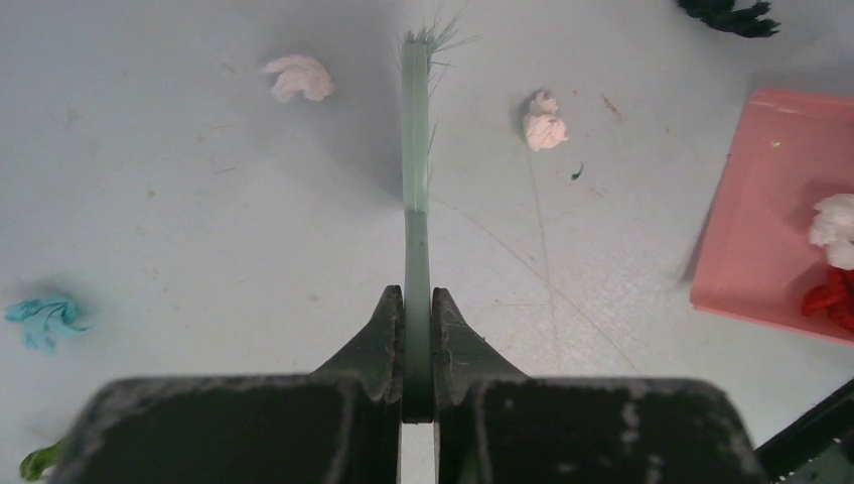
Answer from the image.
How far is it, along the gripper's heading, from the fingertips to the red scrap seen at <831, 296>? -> ~6.5 cm
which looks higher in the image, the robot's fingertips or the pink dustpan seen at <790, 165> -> the pink dustpan seen at <790, 165>
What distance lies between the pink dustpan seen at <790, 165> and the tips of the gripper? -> ~27.8 cm
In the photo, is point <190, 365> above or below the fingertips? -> below
